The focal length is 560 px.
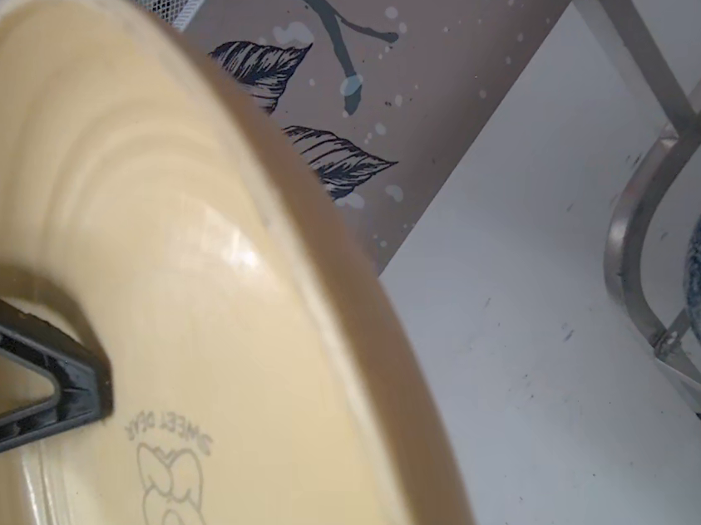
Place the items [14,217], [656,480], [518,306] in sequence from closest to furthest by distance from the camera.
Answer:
[14,217], [656,480], [518,306]

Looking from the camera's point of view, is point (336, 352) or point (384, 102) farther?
point (384, 102)

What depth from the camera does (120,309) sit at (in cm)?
13.9

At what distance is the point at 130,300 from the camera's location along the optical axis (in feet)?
0.440

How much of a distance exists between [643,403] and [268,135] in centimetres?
36.1

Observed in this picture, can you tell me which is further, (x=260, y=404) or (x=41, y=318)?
(x=41, y=318)

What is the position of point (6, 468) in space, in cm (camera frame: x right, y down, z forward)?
(-11.1, 6.3, 17.9)

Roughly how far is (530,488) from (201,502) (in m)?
0.318

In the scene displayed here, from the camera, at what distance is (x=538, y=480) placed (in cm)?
37.5

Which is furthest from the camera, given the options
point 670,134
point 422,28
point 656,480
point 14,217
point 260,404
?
point 422,28

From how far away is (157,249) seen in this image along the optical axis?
0.119 meters

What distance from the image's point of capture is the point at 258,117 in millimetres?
66

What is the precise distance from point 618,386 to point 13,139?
365mm

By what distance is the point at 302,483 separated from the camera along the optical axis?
0.091 meters

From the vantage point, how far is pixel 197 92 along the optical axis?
0.212ft

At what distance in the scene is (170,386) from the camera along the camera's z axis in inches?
4.91

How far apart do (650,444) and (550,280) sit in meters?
0.165

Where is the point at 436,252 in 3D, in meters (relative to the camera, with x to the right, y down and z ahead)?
(0.094, -0.007, 0.610)

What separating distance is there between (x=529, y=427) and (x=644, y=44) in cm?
26.5

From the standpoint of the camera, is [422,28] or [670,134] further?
[422,28]

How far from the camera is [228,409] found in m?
0.107

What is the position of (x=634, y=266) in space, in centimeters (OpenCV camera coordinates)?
(13.1, 0.3, 25.5)

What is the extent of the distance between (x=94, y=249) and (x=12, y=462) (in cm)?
8.9
